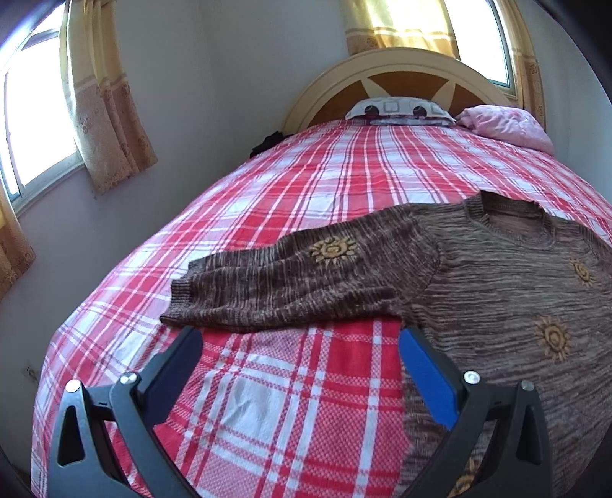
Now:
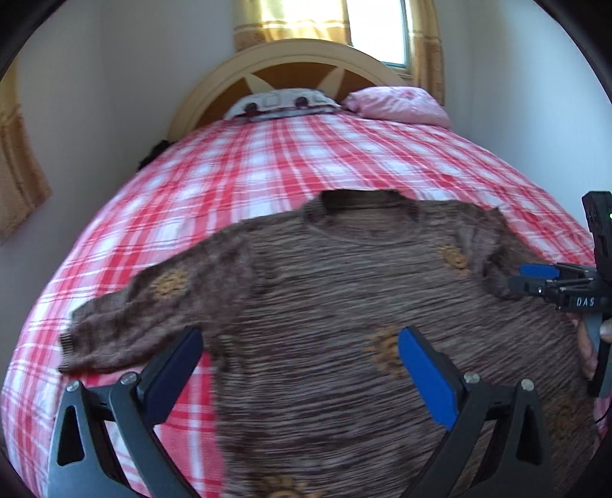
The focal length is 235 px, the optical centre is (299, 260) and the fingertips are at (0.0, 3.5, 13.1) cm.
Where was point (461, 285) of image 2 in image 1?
[587, 295]
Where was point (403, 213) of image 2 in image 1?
[540, 225]
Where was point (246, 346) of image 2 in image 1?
[437, 319]
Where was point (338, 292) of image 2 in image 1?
[507, 281]
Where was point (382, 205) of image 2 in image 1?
[523, 214]
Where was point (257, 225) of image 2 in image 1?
[423, 210]
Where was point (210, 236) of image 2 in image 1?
[375, 212]
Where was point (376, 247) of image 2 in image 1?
[527, 249]
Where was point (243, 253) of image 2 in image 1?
[417, 232]
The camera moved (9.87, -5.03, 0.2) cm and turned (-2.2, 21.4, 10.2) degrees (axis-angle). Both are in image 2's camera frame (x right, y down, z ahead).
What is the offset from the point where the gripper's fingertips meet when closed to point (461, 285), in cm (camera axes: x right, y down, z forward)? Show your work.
Same point in image 1: (587, 295)
Lens distortion: too large to triangulate
Depth by eye: about 21.8 cm
Right of the camera: about 18.3 cm
Down from the camera: about 2.8 cm
From the fingertips = (right, down, depth) - fingertips = (18.3, 2.8, 21.8) - (0.0, 3.5, 13.1) = (18.3, -0.7, 8.7) cm
Between the fingers? no
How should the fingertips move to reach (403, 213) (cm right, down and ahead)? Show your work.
Same point in image 1: (540, 225)
Lens distortion: too large to triangulate
Depth by eye: about 32.1 cm
Right of the camera: about 15.6 cm
Down from the camera: about -7.1 cm
From the fingertips = (right, down, depth) - fingertips = (15.6, -7.1, 32.1) - (0.0, 3.5, 13.1) = (15.6, -10.6, 19.0) cm
Between the fingers? no
